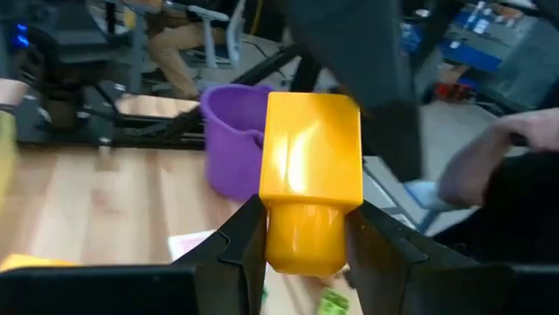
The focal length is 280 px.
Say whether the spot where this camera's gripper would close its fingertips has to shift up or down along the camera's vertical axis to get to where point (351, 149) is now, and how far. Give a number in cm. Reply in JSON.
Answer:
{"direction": "up", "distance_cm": 2.3}

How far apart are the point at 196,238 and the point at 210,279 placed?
1.027 feet

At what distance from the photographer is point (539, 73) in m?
4.42

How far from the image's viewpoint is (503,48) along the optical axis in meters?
4.61

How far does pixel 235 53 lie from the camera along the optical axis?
7.425 ft

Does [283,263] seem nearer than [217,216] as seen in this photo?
Yes

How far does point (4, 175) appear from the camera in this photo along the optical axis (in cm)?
32.6

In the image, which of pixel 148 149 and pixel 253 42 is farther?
pixel 253 42

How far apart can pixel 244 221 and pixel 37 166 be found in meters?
0.42

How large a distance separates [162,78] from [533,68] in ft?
18.08

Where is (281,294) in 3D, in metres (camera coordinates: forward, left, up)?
(0.333, -0.001, -0.159)

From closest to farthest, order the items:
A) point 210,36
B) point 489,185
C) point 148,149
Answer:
1. point 148,149
2. point 489,185
3. point 210,36

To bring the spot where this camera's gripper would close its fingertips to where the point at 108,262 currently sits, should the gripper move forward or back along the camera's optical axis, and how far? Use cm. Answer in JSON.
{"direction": "forward", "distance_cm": 19.0}

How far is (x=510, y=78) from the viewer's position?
4.68 m

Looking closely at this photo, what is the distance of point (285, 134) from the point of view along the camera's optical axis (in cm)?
10.0

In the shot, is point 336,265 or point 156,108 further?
point 156,108

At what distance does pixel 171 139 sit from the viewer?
1.568 ft

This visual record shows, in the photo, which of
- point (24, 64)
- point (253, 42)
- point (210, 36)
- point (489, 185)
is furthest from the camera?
point (253, 42)

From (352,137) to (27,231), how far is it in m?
0.37

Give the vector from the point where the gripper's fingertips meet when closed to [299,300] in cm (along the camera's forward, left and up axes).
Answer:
(22.4, -1.1, -14.7)

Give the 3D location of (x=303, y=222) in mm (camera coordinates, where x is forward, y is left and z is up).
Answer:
(92, -7, -20)

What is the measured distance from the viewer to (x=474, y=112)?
5.18m

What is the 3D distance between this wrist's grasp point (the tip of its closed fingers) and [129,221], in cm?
31.4

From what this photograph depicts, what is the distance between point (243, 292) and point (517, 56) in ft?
20.53

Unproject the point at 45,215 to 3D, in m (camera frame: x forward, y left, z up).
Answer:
(0.319, 0.269, -0.063)

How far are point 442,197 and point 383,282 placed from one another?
0.81 meters

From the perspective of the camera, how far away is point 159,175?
42.7cm
